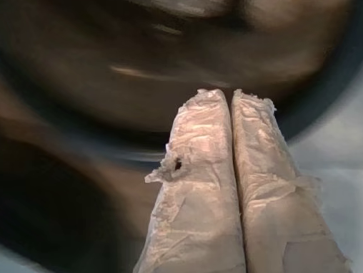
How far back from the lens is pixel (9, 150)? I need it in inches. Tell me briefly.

Around 23.7 inches.

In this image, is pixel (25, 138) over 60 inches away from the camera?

no

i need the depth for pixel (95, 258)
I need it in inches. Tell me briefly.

Approximately 23.4 inches.

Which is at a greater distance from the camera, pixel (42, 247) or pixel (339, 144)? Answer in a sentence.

Pixel (339, 144) is more distant.

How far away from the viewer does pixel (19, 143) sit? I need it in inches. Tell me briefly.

Around 25.4 inches.

